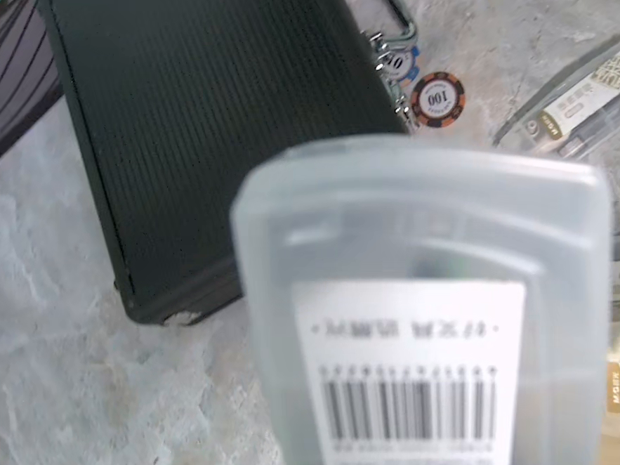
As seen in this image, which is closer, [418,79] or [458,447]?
[458,447]

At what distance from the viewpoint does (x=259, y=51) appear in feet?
1.099

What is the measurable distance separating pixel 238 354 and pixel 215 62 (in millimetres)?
192

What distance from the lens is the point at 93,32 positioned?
1.319 ft

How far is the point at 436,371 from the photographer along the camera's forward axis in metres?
0.054

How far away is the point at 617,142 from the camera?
0.277m

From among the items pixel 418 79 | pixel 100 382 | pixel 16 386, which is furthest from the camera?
pixel 16 386

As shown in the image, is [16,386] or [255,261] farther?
[16,386]

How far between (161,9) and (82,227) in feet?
0.602

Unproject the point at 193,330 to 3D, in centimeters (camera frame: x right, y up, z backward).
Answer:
(-8.1, -6.9, -39.2)

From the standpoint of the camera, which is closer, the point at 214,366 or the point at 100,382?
the point at 214,366

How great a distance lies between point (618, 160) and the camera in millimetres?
274

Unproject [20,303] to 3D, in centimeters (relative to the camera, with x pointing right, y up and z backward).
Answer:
(-22.8, -5.6, -47.3)

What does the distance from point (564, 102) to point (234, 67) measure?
22.1 cm

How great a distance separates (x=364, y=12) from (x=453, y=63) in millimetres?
85

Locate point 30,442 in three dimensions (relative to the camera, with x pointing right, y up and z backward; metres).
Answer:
(-0.207, -0.153, -0.439)

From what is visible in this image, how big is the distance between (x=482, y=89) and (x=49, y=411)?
408 millimetres

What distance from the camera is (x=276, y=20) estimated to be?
0.334 meters

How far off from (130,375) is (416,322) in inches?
15.53

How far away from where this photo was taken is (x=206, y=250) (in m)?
0.322

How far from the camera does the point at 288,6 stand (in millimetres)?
331

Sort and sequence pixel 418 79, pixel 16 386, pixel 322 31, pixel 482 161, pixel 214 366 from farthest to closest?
pixel 16 386 → pixel 214 366 → pixel 418 79 → pixel 322 31 → pixel 482 161

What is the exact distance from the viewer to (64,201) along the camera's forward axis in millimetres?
474
